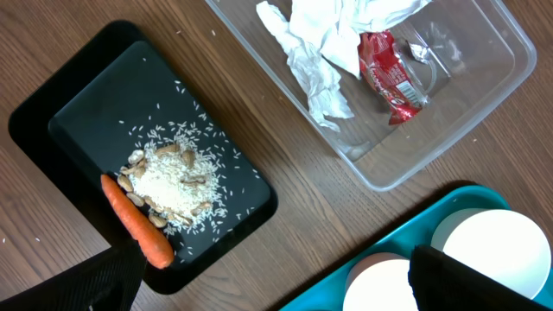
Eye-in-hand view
If the gripper were lined up over the carrot but meant to reach the red wrapper, which way should it shift in the image, left or right?
Right.
For someone standing across from the camera and looking straight back at it, is the red wrapper to the left or right of the carrot?
Left.
